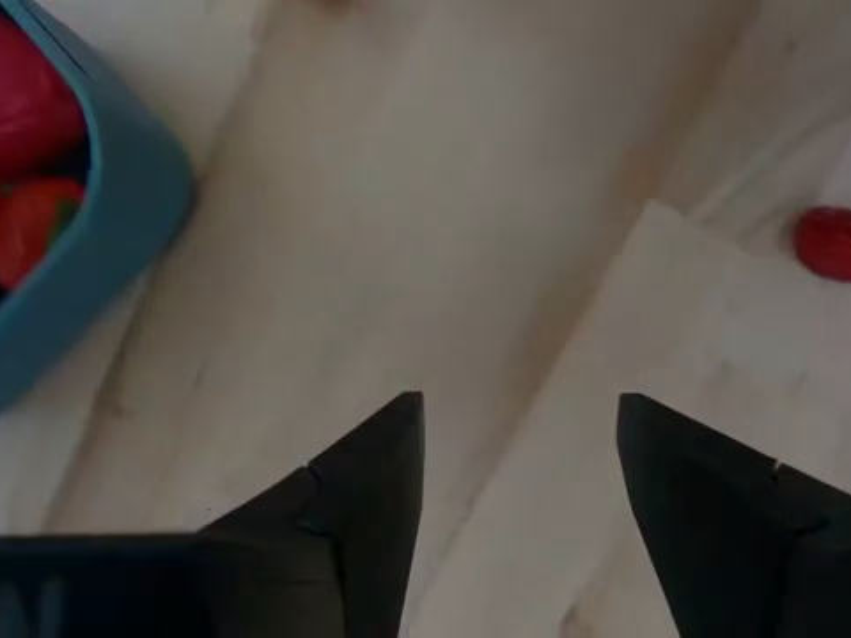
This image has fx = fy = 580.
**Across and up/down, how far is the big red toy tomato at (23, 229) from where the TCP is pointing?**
Left 13.9 cm, up 2.5 cm.

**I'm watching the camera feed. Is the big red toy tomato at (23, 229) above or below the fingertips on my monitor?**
Above.

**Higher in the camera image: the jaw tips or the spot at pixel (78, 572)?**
The jaw tips.

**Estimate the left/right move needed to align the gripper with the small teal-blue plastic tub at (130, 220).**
Left 10.4 cm.

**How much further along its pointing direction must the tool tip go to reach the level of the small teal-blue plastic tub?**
~6.1 cm.

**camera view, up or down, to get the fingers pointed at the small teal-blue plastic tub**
Up.

